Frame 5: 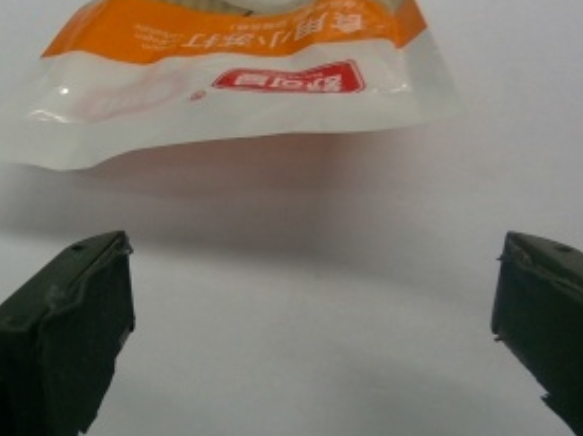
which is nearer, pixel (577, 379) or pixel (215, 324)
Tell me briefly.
Pixel (577, 379).

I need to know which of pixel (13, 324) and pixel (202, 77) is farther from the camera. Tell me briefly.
I'd go with pixel (202, 77).

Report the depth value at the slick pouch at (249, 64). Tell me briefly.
I'd say 158 millimeters.

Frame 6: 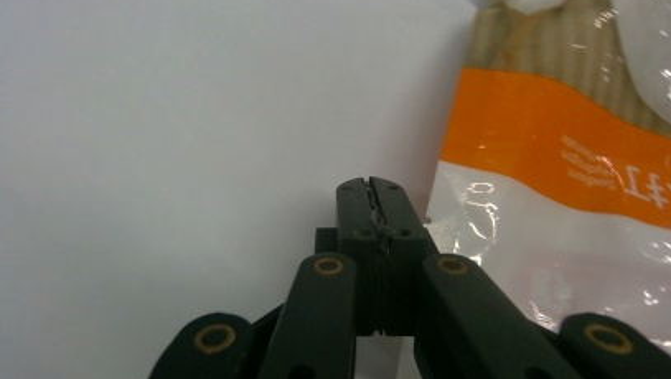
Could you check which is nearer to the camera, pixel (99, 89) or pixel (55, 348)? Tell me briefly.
Going with pixel (55, 348).

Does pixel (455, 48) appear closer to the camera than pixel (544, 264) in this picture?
no

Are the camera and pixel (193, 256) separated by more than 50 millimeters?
yes

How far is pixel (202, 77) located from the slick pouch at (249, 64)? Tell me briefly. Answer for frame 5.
About 17 millimeters apart.

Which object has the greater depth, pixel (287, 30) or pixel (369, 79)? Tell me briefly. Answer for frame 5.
Pixel (287, 30) is farther.

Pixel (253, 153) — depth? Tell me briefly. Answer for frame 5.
It's roughly 190 millimeters from the lens.

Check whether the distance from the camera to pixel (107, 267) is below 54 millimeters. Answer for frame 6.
no

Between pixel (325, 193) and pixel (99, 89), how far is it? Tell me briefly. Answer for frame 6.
My estimate is 90 millimeters.

